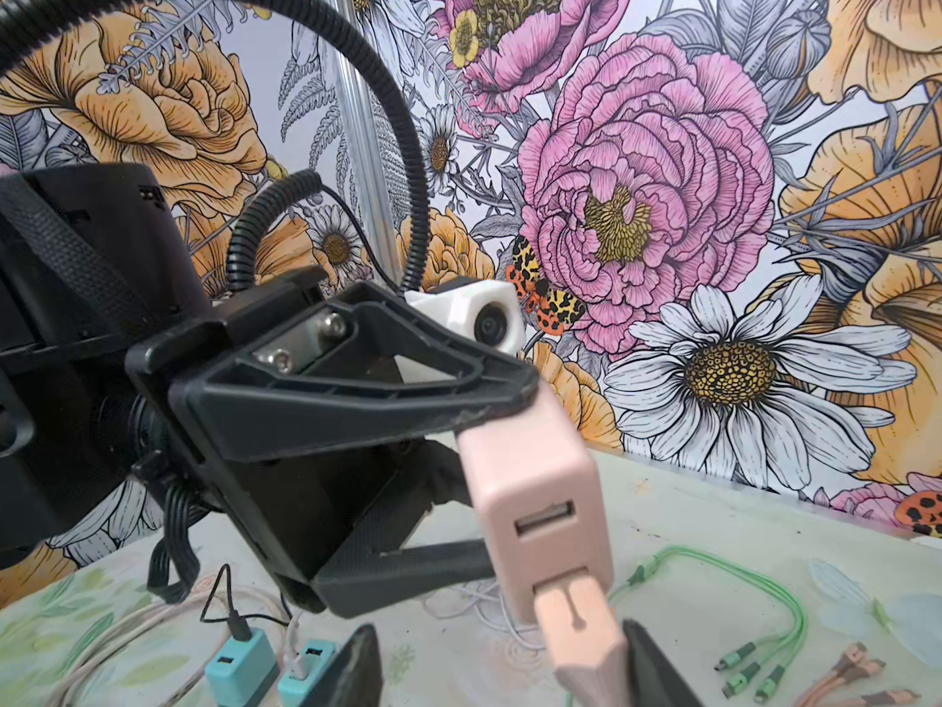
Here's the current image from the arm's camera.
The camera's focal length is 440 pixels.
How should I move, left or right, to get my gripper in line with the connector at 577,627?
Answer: Right
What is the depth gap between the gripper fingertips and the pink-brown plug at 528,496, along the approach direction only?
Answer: 0.7 centimeters
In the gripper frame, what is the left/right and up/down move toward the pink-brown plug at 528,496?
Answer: 0.5 centimeters to the right / 3.1 centimeters up
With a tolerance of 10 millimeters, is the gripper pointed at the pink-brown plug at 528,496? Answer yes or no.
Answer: No
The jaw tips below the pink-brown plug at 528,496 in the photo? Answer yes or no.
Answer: Yes
